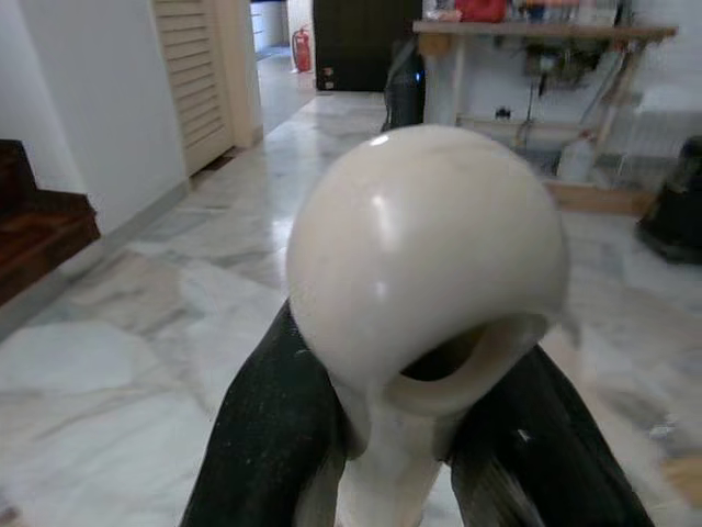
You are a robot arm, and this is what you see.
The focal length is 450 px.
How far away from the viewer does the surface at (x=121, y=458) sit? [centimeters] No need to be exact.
90
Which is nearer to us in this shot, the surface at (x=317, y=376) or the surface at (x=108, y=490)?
surface at (x=317, y=376)
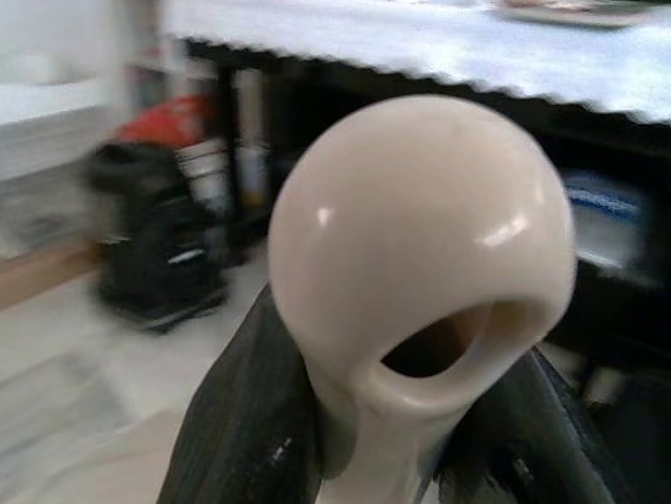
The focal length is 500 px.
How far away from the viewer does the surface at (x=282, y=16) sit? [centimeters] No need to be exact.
94
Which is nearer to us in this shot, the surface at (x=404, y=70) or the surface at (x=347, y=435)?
surface at (x=347, y=435)
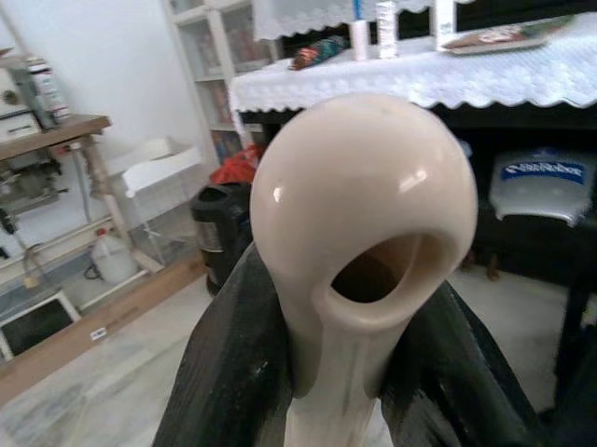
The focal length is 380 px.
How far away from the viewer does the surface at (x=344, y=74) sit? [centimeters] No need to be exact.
96
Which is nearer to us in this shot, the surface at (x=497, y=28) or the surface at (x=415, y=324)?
surface at (x=415, y=324)
